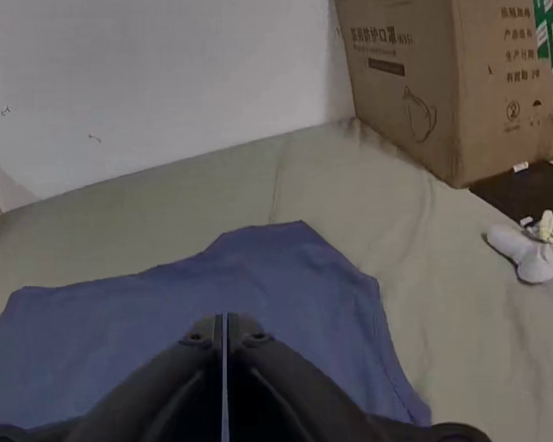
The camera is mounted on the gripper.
Query: How far from the point at <97, 365> is the point at <467, 395>? (in centimeters) Leave out the unit.
Result: 45.7
Query: The point at <33, 43> — depth? (in centimeters) Leave out the unit.
Result: 77.6
Query: please estimate depth for the point at <97, 365>
(in centimeters) Leave out the unit.
Result: 38.1
